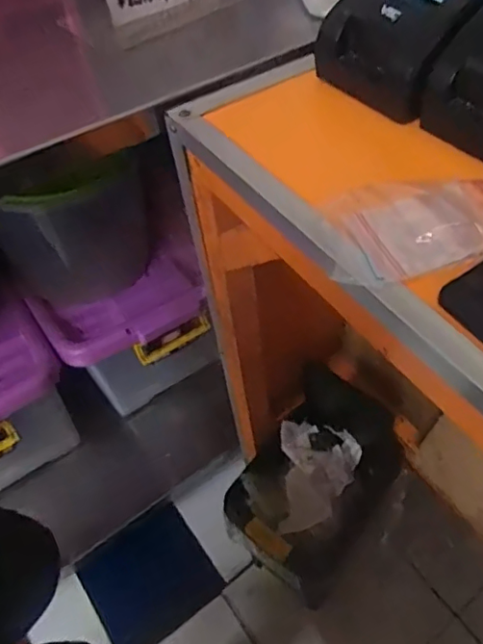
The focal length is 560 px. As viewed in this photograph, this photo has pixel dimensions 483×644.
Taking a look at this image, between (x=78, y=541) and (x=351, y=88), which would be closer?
(x=351, y=88)

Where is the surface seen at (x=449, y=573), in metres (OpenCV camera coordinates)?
(0.387, 0.465, 1.006)

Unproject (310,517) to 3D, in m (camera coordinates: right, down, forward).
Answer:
(0.100, 0.277, 0.798)

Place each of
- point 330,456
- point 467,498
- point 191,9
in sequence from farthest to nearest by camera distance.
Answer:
point 330,456 > point 467,498 > point 191,9

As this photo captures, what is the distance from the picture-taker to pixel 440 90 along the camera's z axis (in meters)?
0.44

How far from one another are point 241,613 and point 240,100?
88.5 cm

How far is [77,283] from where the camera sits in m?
1.18

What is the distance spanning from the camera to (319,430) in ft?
2.91

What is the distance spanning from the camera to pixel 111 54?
2.091ft

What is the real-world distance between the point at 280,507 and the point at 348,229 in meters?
0.59

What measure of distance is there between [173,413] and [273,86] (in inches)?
31.51

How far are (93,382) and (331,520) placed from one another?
50.2 centimetres

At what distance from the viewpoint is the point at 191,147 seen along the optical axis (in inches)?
20.00

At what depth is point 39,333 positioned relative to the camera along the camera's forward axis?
3.149ft

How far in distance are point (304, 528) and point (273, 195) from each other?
1.738 ft

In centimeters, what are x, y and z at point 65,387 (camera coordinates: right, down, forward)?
(-30.3, 11.4, 104.6)

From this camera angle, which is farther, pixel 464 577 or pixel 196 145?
pixel 464 577

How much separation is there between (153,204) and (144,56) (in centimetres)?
43.2

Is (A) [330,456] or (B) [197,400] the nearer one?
(A) [330,456]

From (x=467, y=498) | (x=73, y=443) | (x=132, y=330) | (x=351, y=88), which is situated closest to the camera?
(x=351, y=88)

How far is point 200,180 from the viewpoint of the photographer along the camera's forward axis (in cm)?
52.0

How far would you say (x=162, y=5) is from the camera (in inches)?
24.77

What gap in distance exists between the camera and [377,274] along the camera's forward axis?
0.37 meters
